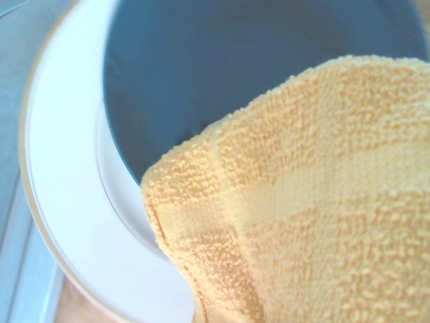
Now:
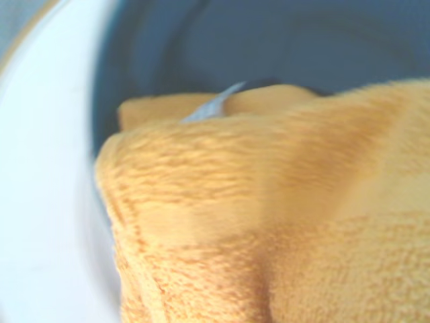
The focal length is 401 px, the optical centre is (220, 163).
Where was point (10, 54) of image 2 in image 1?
[54, 32]
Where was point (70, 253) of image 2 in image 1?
[92, 167]
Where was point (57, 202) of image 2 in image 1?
[83, 131]
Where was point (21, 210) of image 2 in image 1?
[59, 137]
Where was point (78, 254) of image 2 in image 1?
[97, 168]
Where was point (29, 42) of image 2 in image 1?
[66, 24]
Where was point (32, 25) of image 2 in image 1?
[68, 13]
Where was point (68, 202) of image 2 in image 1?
[91, 132]
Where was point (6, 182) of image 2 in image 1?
[50, 117]
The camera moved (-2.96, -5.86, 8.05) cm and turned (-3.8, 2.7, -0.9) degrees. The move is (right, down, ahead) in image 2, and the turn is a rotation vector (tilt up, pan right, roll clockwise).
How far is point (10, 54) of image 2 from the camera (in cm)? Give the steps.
Same point in image 1: (54, 32)
Lens distortion: small
With the camera's turn undone = (54, 32) rotated by (3.8, -2.7, 0.9) degrees = (29, -4)
Shift in y = -4 - 54 = -58 px
Pixels from centre = -4 - 163 = -167 px
Depth = (focal length * move down - pixels from centre * move ahead) / shift = (401 * (-5.86) - (-167) * 8.05) / (-58) = (-2349.86 - (-1344.35)) / (-58) = -1005.51 / (-58) = 17.3 cm
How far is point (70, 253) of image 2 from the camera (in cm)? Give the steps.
Same point in image 1: (92, 167)
Lens distortion: small
With the camera's turn undone = (92, 167) rotated by (3.8, -2.7, 0.9) degrees = (71, 138)
Shift in y = 138 - 253 = -115 px
Pixels from centre = 138 - 163 = -25 px
Depth = (focal length * move down - pixels from centre * move ahead) / shift = (401 * (-5.86) - (-25) * 8.05) / (-115) = (-2349.86 - (-201.25)) / (-115) = -2148.61 / (-115) = 18.7 cm
